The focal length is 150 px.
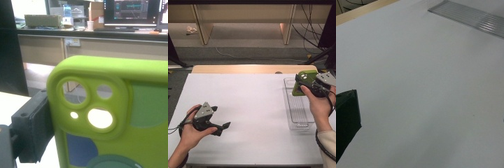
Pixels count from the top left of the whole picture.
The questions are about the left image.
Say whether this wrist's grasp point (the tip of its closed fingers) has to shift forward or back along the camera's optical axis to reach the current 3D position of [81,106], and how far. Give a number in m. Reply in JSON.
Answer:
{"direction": "back", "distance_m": 0.031}

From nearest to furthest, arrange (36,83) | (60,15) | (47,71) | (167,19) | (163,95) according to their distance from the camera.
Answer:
(163,95) < (167,19) < (60,15) < (36,83) < (47,71)

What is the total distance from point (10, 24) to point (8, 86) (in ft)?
1.886

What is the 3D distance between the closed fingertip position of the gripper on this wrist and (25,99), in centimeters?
52.9

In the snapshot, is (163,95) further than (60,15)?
No

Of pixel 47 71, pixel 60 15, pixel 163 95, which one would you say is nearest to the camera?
pixel 163 95

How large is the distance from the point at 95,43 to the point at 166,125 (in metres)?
1.595

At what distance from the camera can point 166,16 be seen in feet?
5.218

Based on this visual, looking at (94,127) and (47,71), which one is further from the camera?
(47,71)

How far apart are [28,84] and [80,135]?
231.6cm

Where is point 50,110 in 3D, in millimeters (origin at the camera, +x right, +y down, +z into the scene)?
(-18, 15, 87)

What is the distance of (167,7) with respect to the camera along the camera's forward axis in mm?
1554

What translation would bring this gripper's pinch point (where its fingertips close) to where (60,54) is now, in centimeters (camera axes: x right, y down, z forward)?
(-29.8, -34.8, 170.8)

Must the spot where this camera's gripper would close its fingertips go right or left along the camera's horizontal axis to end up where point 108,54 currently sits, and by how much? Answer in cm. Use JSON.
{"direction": "right", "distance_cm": 24.4}

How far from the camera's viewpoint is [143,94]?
0.226 ft

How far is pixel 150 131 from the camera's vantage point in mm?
74

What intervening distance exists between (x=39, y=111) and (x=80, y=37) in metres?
1.106

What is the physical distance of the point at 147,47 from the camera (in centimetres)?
141.1

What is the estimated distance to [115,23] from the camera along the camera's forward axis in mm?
1812

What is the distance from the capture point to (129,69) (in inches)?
2.61

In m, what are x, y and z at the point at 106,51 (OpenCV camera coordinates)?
(0.242, -0.344, 1.590)

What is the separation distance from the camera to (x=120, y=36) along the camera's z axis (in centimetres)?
104.0

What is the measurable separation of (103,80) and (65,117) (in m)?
0.031

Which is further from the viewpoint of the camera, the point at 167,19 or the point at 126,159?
the point at 167,19

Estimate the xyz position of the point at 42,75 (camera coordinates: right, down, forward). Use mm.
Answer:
(-654, -142, 2556)

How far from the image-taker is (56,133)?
9.1 cm
